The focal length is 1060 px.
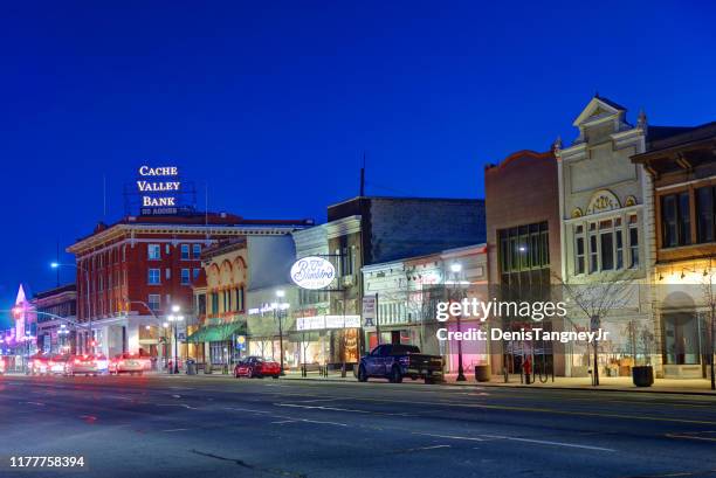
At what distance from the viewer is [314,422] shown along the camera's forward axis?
23266 millimetres

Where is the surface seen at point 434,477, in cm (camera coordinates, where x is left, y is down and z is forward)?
(-100, 310, 1377)

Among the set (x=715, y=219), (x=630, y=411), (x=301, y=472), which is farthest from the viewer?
(x=715, y=219)

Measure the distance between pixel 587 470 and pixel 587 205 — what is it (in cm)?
3661

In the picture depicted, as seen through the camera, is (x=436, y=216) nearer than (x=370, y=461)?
No

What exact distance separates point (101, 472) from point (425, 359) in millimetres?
33690

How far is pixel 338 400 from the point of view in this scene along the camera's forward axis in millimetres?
31875

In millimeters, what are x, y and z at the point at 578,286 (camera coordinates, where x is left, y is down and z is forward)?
(-10242, 2228, 49188)

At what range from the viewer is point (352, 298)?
70000mm

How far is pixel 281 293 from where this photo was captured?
6888 centimetres

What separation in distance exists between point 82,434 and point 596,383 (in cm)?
2266

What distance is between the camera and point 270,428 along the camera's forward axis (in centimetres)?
2214

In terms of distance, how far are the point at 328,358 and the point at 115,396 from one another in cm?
3478

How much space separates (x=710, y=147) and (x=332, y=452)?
1146 inches

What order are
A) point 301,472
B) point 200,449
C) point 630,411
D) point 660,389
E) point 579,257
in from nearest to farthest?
point 301,472, point 200,449, point 630,411, point 660,389, point 579,257

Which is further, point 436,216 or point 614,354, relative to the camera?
point 436,216

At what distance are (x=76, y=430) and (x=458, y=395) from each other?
13.7 m

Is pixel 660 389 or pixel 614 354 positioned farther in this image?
pixel 614 354

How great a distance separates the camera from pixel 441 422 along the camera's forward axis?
21891mm

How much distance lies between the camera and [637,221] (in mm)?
46312

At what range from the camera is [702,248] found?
139 ft

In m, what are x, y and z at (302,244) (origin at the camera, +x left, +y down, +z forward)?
(4.10, 0.43, 78.19)

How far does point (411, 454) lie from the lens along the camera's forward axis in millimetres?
16391
